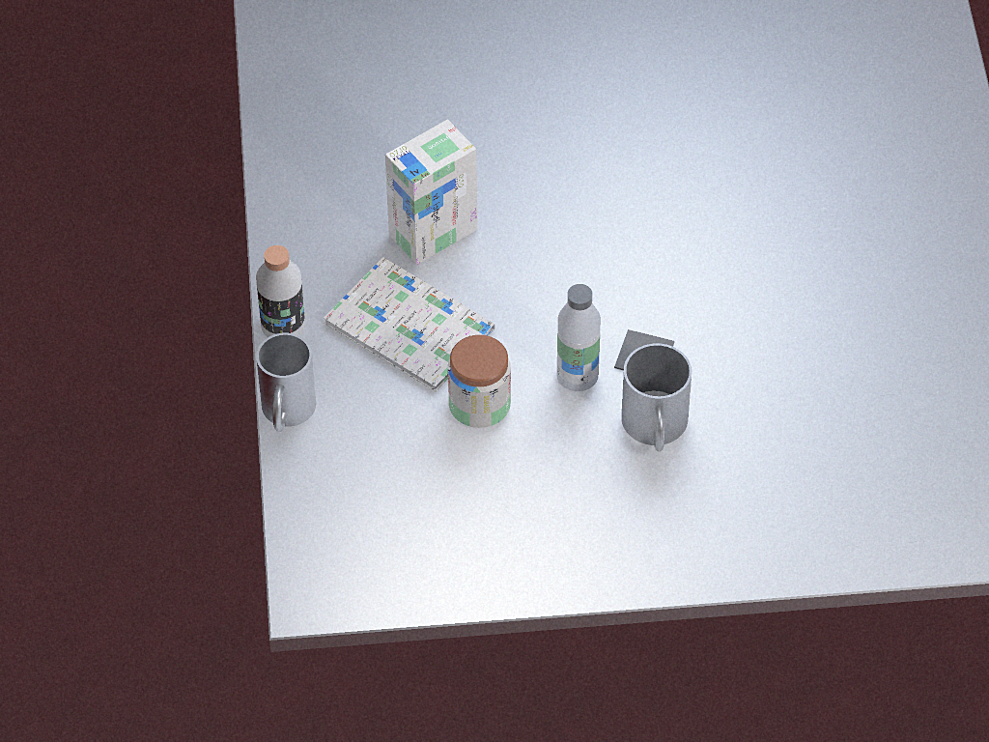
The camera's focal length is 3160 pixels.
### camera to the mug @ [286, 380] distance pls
3.75 m

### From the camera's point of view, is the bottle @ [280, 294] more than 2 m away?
yes

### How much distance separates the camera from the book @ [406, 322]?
3.91 m

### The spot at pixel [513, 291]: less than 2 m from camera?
no

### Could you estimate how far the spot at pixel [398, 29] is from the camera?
4.21 m

